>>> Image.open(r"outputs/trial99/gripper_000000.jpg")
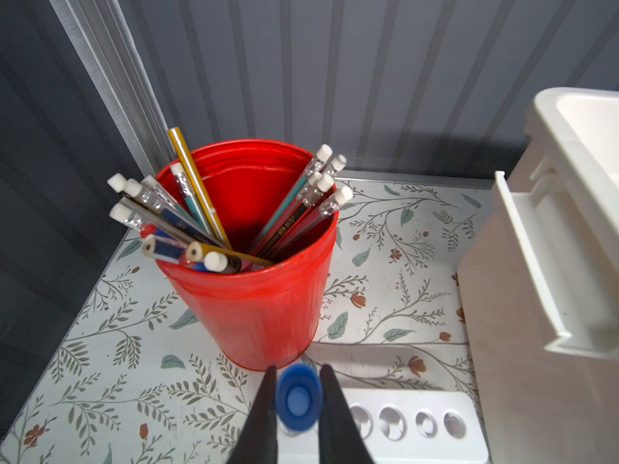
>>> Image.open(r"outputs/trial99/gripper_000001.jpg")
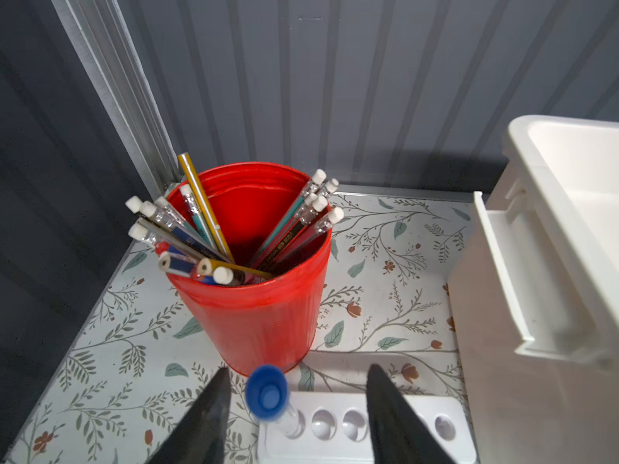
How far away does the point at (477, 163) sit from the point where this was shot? approx. 41.0cm
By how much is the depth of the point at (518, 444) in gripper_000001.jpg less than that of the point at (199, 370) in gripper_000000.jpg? 6.0cm
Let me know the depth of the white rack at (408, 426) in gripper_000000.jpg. approx. 17.1cm
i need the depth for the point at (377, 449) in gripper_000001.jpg approx. 8.2cm
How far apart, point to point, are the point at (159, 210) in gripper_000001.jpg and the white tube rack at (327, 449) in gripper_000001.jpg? approx. 17.8cm
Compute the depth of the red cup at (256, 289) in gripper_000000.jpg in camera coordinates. approx. 12.1cm
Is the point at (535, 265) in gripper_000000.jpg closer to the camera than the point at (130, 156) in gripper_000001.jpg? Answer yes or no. yes
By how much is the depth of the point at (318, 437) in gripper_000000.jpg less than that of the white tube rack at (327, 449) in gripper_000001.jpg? 11.0cm
